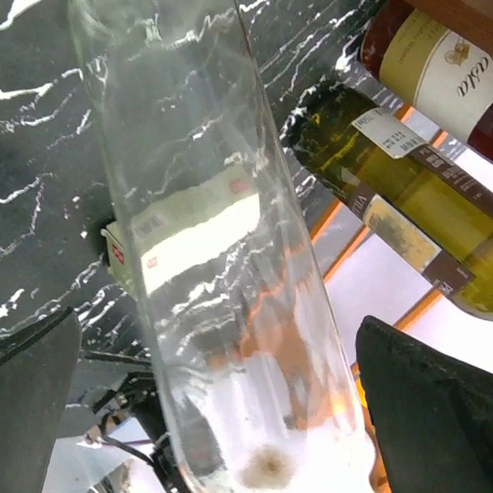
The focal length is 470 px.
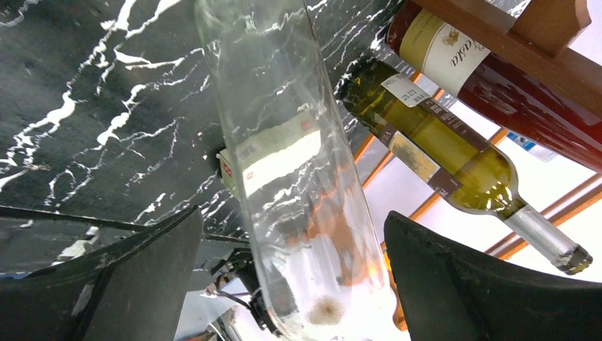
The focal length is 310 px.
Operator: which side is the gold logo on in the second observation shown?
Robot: right
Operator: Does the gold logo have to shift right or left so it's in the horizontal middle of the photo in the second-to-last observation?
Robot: left
